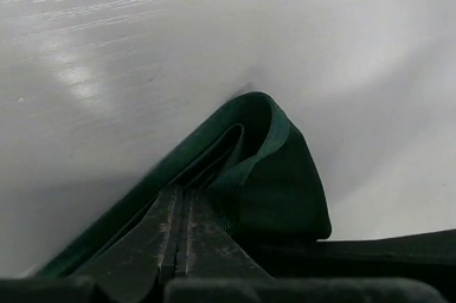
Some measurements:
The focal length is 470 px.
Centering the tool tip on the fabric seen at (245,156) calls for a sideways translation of 0.8 inches to the right.
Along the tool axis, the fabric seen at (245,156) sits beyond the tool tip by 0.4 inches.
